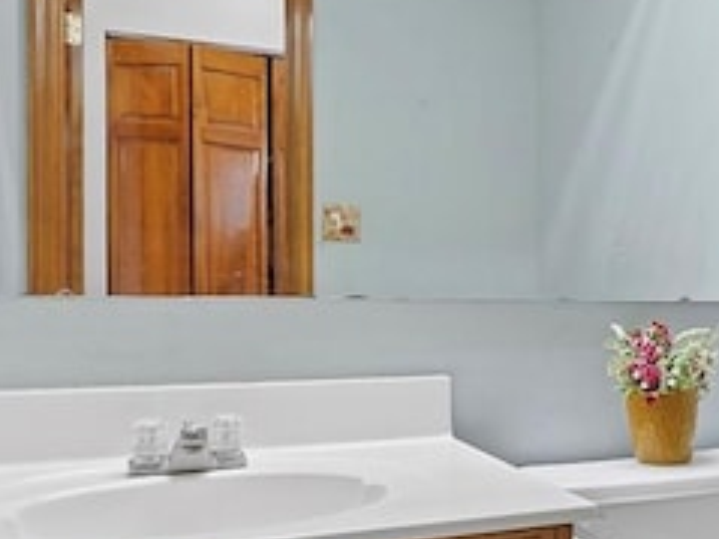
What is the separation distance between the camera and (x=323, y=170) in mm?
1485

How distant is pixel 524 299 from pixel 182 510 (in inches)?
26.2

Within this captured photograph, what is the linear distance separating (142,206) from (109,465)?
384 millimetres

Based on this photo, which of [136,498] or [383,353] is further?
[383,353]

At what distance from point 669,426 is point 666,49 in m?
0.74

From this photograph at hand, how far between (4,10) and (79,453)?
2.13 feet

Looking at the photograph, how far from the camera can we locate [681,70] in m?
1.65

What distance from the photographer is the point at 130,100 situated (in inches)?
56.3

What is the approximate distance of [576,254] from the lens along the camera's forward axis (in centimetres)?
157

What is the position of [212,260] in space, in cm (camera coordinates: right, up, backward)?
(-21, 1, -144)

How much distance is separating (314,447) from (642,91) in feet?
2.97

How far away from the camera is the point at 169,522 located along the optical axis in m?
1.23

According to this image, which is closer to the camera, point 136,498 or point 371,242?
point 136,498

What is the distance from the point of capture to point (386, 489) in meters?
1.11

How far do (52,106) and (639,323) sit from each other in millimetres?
1033

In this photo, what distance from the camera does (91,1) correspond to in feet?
4.71

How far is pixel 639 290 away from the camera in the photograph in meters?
1.60

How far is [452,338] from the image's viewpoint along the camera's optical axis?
1.52m

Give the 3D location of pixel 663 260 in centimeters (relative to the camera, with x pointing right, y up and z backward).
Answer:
(59, 2, -161)

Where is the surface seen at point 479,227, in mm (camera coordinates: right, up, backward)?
(219, 74, -1542)

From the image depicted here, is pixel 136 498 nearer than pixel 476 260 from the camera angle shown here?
Yes
